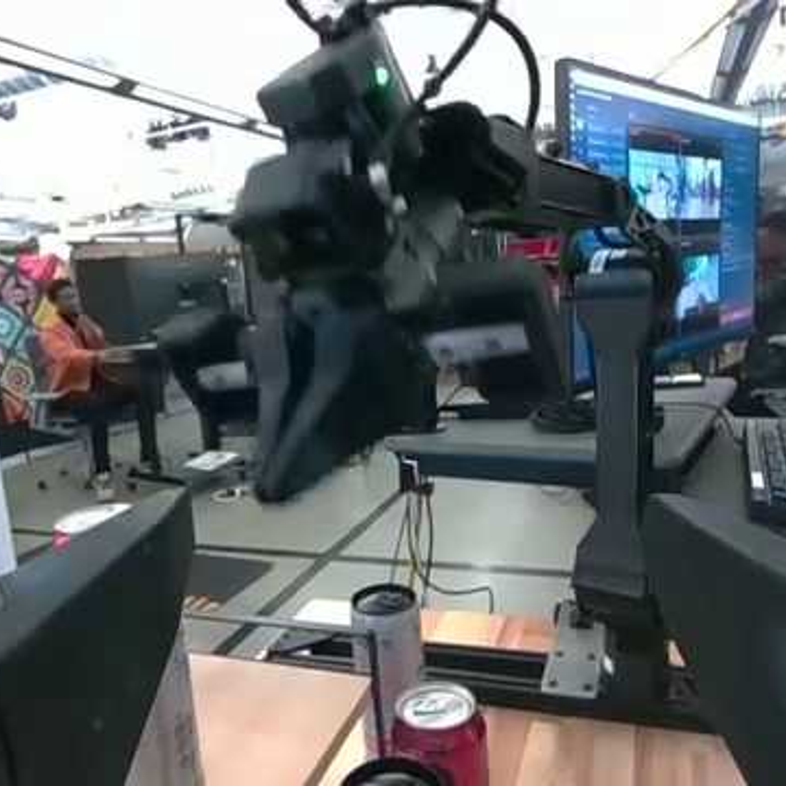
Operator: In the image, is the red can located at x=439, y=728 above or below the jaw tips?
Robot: below
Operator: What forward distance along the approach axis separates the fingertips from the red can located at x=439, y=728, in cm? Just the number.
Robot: 25.9
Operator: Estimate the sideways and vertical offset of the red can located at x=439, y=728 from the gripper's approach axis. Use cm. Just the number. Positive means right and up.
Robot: [4.3, -29.9]
